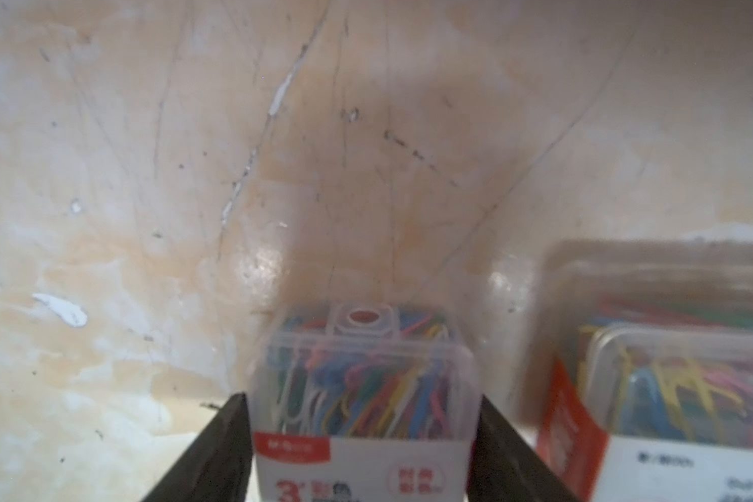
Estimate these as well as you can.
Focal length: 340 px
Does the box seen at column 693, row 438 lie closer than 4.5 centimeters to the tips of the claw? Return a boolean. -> False
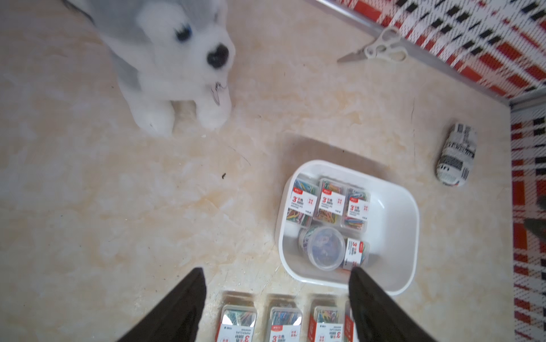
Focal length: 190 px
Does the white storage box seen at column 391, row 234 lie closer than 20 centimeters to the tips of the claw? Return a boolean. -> False
